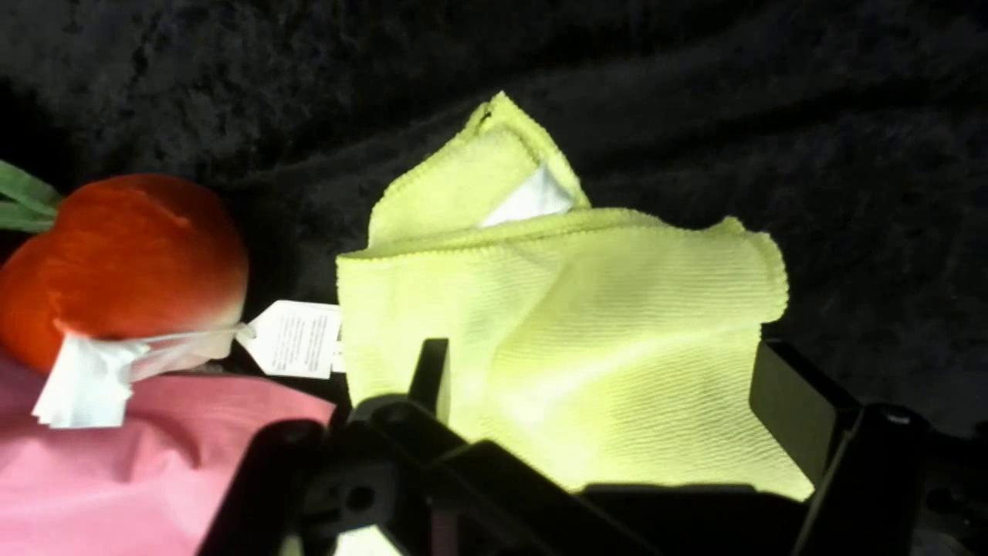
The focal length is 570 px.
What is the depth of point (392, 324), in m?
0.198
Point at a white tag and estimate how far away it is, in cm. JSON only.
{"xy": [289, 337], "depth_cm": 23.3}
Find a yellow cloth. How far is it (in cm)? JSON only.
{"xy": [598, 307], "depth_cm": 18.6}
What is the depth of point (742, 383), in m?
0.183
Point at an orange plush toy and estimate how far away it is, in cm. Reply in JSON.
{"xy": [128, 271], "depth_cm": 17.8}
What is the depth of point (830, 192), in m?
0.205
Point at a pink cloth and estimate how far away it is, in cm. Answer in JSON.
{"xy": [111, 491], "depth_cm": 19.4}
